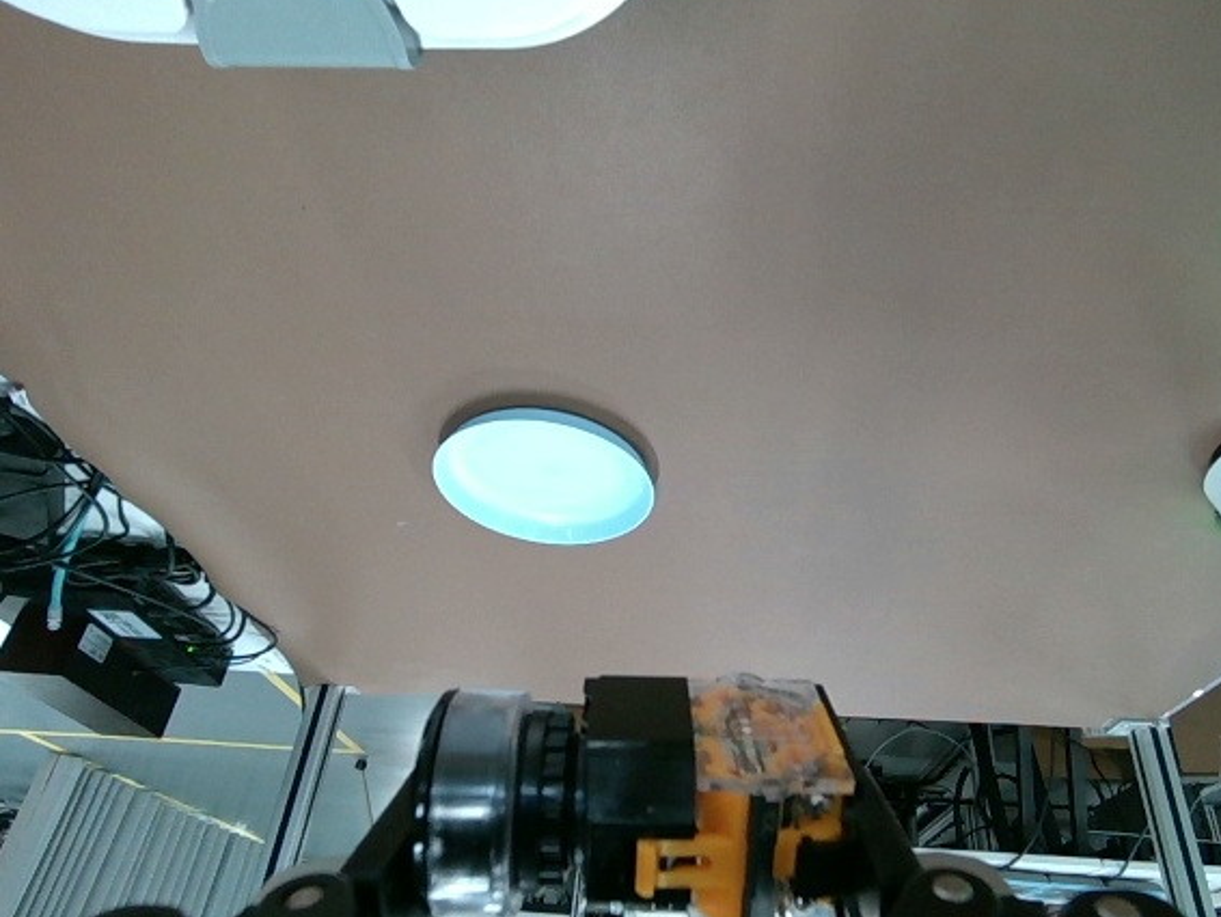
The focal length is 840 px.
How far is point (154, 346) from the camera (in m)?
0.599
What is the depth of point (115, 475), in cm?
74.4
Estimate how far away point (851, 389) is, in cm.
60.1
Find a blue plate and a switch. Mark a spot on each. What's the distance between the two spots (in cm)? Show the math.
Blue plate: pixel (546, 473), depth ~ 70.5 cm
Switch: pixel (669, 818), depth ~ 12.1 cm
Gap across the image ~ 13.6 cm
Depth gap = 70.5 - 12.1 = 58.4 cm
Distance = sqrt(gap across the image**2 + depth gap**2) = sqrt(13.6**2 + 58.4**2) = 60.0 cm
